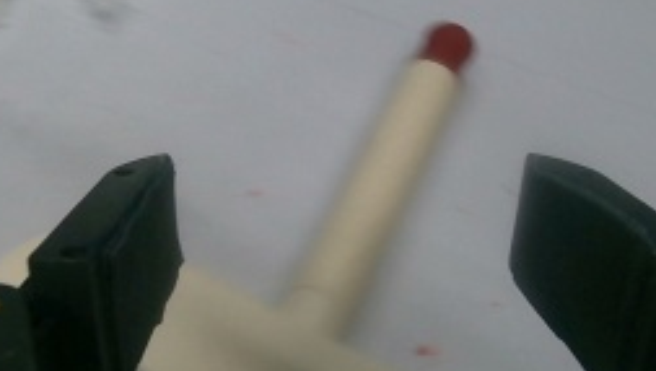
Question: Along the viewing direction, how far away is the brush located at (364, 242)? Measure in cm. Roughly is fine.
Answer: It's 18 cm away.

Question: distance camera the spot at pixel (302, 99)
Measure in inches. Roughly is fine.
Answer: 8 in.

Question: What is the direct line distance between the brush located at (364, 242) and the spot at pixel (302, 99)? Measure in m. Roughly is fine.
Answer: Best guess: 0.06 m.

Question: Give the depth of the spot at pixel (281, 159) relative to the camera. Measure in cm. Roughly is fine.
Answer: Its depth is about 20 cm.

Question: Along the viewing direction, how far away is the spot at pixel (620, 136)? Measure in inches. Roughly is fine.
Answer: The depth is 9 in.

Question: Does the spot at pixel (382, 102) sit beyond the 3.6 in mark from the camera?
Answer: yes

